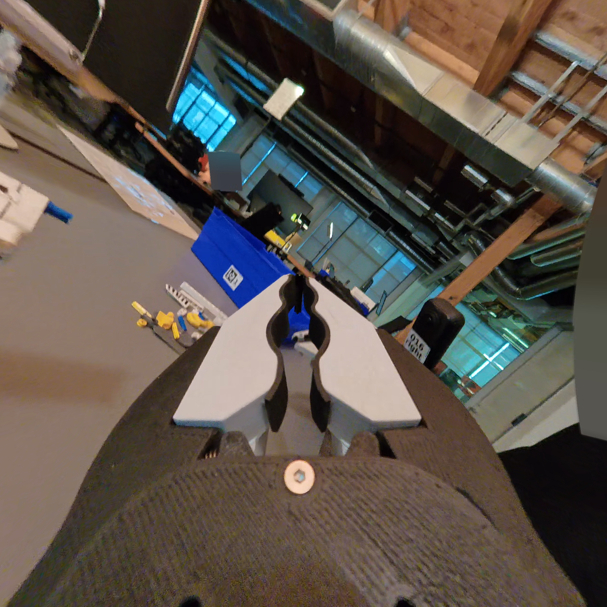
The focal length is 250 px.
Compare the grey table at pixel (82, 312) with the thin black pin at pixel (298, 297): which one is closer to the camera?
thin black pin

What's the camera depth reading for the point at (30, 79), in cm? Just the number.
332

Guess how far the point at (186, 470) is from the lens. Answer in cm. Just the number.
5

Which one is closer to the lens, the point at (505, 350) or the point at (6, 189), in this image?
point at (6, 189)

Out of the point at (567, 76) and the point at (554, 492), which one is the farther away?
point at (567, 76)

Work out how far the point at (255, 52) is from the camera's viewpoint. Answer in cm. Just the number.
474

